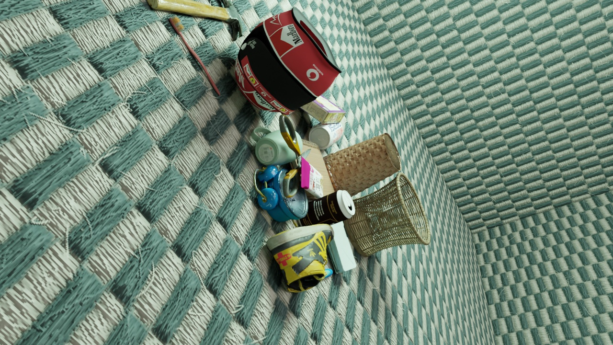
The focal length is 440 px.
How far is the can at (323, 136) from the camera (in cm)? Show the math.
Edge pixels: (308, 135), (342, 135)
Real size parallel to the image plane: about 10.4 cm
Size in pixels = 342 - 308 = 34 px
Distance from the camera = focal length * real size / size in pixels = 440 * 10.4 / 34 = 134.6 cm
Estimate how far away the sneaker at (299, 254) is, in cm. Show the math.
Edge pixels: (300, 226), (299, 292)
Real size parallel to the image plane: about 14.3 cm
Size in pixels = sqrt((300 - 299)^2 + (292 - 226)^2) = 66 px
Distance from the camera = focal length * real size / size in pixels = 440 * 14.3 / 66 = 95.3 cm
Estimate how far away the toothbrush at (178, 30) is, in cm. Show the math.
Edge pixels: (172, 17), (218, 95)
Real size parallel to the image plane: about 19.2 cm
Size in pixels = sqrt((218 - 172)^2 + (95 - 17)^2) = 91 px
Distance from the camera = focal length * real size / size in pixels = 440 * 19.2 / 91 = 92.8 cm
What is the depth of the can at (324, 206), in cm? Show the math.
Edge pixels: (300, 221), (353, 200)
Real size parallel to the image plane: about 13.7 cm
Size in pixels = sqrt((353 - 300)^2 + (221 - 200)^2) = 57 px
Distance from the camera = focal length * real size / size in pixels = 440 * 13.7 / 57 = 105.8 cm
